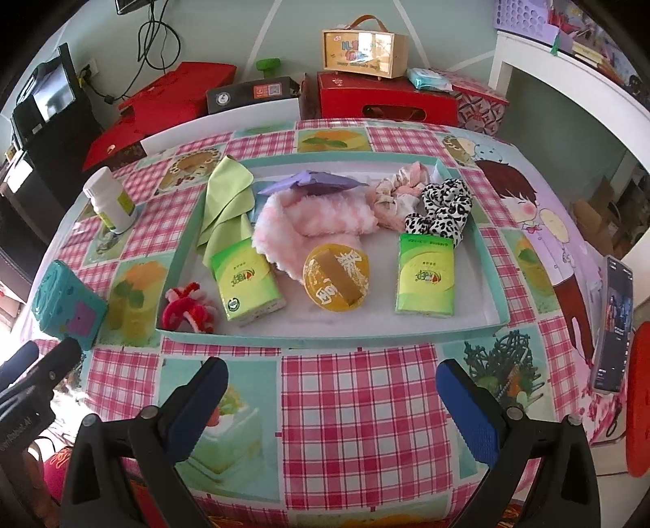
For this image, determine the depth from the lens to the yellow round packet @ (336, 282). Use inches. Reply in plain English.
From the viewpoint of this photo, the yellow round packet @ (336, 282) is 7.0 in away.
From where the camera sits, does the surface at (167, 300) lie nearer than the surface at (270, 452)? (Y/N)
N
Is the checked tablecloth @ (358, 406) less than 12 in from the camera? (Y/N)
Y
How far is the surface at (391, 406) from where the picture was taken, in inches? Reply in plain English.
The depth at the surface at (391, 406) is 6.4 in.
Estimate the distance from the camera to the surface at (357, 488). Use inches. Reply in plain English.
The distance from the camera to the surface at (357, 488) is 5.2 in.
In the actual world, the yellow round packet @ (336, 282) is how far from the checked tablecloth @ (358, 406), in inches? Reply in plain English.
The straight-line distance between the yellow round packet @ (336, 282) and the checked tablecloth @ (358, 406) is 3.6 in.
